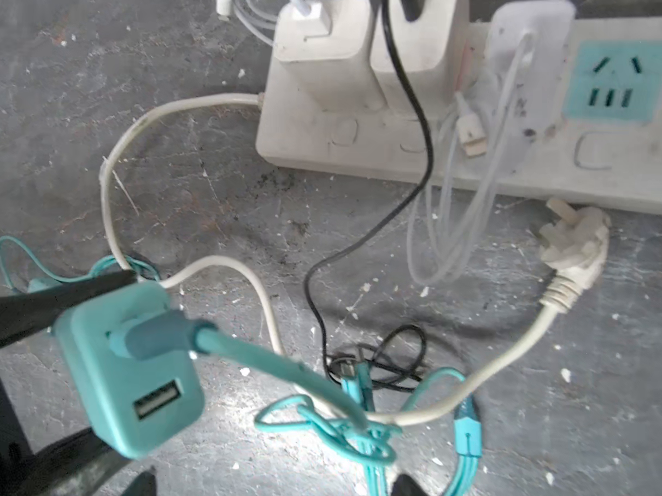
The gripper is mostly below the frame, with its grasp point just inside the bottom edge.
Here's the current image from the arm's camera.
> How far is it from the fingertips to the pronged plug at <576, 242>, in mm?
200 millimetres
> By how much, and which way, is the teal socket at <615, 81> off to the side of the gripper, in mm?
159 millimetres to the right
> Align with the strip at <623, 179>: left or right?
Right
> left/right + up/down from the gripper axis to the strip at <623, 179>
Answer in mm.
162 millimetres to the right, then 50 millimetres up
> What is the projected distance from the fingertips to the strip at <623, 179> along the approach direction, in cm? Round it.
11 centimetres
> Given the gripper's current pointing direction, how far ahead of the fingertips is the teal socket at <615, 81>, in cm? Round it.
13 centimetres
